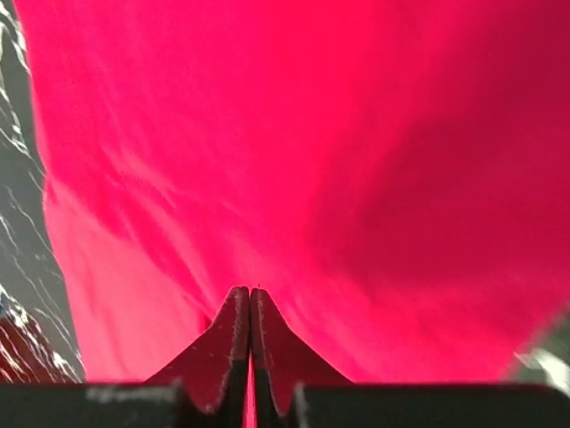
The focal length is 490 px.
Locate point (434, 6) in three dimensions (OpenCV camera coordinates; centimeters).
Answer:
(3.5, -4.8, 11.8)

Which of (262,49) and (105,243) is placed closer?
(262,49)

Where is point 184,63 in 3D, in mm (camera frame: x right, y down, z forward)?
(-35, -52, 168)

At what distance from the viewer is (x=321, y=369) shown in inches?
3.37

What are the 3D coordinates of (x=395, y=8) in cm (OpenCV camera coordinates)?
(2.7, -5.0, 12.3)

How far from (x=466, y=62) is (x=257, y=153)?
0.235ft

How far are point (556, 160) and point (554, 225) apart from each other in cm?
1.7

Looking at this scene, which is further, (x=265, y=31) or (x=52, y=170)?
(x=52, y=170)

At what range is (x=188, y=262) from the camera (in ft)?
0.688

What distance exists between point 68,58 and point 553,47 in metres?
0.178

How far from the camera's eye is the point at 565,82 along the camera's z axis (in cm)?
11.0

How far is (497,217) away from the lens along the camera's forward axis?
129 millimetres

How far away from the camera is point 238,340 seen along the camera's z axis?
10.0 centimetres

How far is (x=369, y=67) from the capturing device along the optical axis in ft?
0.433

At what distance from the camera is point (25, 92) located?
9.15 inches

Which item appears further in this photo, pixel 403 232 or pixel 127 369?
pixel 127 369

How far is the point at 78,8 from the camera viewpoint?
18.6cm

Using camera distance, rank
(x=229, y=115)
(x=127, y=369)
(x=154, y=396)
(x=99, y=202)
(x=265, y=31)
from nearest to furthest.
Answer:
1. (x=154, y=396)
2. (x=265, y=31)
3. (x=229, y=115)
4. (x=99, y=202)
5. (x=127, y=369)

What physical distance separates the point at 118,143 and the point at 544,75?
159 millimetres

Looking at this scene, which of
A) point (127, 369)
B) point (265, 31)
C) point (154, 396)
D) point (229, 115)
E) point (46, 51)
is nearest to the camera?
point (154, 396)

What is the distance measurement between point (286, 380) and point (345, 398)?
4.8cm

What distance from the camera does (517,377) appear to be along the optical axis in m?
0.148

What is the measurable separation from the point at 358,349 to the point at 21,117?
204 mm
